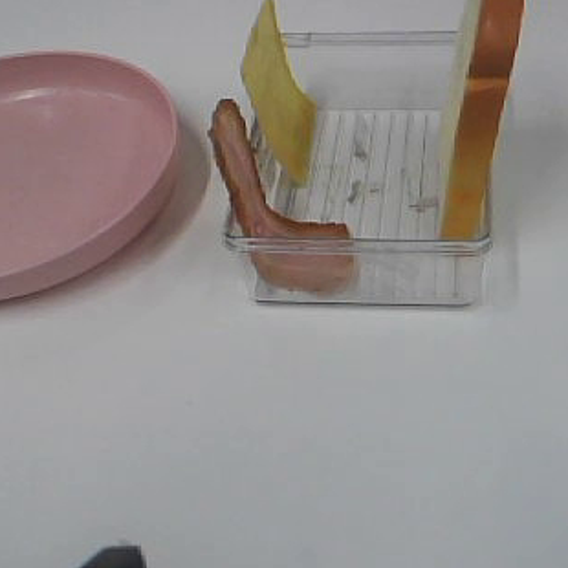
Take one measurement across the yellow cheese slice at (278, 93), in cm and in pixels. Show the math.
Physical size ≈ 8.9 cm
Edge pixels: (253, 26), (309, 172)
Apparent size = √((309 - 253)² + (172 - 26)²) = 156 px
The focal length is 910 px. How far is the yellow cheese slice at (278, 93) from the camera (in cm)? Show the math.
Distance from the camera = focal length × physical size / apparent size = 910 × 8.9 / 156 = 51.9 cm
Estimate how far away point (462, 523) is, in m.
0.391
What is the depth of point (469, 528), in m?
0.390
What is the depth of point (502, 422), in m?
0.425
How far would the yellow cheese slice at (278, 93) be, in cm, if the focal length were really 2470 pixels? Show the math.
Distance from the camera = focal length × physical size / apparent size = 2470 × 8.9 / 156 = 140.9 cm
